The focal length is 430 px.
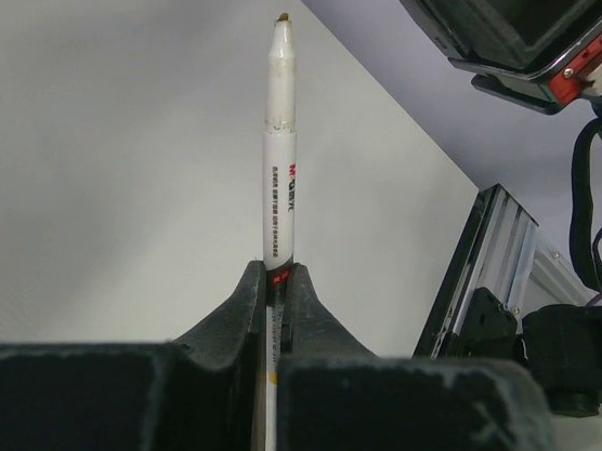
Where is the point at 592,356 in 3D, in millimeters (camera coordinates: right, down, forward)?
(234, 105, 336)

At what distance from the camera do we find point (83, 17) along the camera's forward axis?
0.370m

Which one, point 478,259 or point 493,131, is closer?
point 478,259

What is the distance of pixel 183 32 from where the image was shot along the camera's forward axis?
0.423 m

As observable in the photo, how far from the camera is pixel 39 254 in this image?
0.285m

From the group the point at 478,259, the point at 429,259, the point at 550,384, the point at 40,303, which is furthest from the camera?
the point at 478,259

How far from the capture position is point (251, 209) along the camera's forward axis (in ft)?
1.278

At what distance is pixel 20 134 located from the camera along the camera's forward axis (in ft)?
1.007

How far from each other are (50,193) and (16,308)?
85 millimetres

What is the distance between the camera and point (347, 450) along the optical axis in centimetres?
3.0

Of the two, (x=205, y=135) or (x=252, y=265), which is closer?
(x=252, y=265)

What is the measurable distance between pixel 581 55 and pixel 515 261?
53.6 cm

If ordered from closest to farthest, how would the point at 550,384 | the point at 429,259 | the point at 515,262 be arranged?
the point at 550,384 → the point at 429,259 → the point at 515,262

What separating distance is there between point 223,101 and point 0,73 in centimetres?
18.3

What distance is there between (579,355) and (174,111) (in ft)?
1.319

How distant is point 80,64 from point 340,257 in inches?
11.41

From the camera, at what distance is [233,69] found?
0.440 meters

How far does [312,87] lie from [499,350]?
34.8 cm

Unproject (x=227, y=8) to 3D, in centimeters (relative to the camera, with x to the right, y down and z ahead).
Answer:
(-8.2, -24.3, 47.0)

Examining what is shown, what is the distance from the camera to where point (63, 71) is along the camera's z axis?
342 mm

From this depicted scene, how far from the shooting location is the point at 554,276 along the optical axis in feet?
2.075

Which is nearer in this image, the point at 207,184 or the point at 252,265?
the point at 252,265

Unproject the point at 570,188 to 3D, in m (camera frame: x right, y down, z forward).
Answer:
(0.374, -0.051, 0.584)
